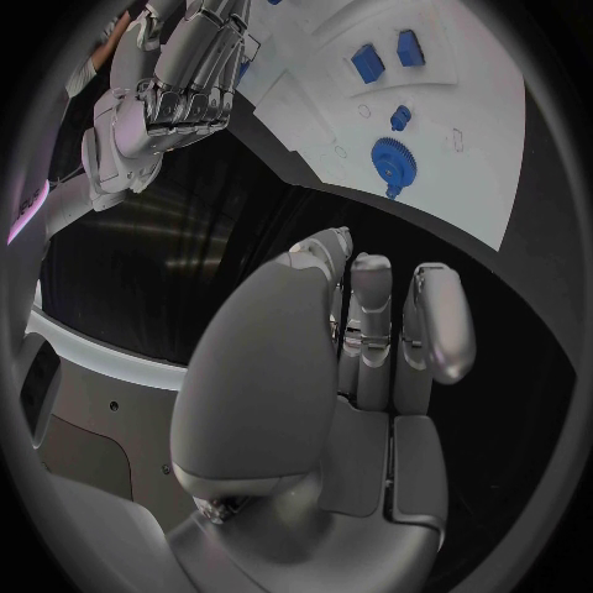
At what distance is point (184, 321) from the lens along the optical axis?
0.982m

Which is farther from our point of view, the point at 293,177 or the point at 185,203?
the point at 185,203

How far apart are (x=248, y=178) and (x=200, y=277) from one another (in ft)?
1.838

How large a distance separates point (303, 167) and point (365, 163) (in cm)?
20.8

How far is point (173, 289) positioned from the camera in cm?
85.7

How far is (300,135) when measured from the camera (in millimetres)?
229

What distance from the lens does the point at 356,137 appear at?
0.176 m

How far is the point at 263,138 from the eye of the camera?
1.144 ft

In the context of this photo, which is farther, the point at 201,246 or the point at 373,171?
the point at 201,246

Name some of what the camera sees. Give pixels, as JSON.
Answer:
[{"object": "small blue peg", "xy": [400, 117]}]

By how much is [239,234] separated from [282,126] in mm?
786

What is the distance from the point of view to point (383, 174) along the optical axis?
0.577 feet

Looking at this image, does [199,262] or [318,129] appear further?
[199,262]

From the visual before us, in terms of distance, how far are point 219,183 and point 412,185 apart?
896mm

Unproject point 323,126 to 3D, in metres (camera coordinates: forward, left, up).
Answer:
(0.187, -0.035, 0.195)

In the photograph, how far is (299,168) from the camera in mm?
390

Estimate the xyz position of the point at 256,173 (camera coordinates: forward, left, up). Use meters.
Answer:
(0.813, 0.237, 0.555)

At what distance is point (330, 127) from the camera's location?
0.611 feet
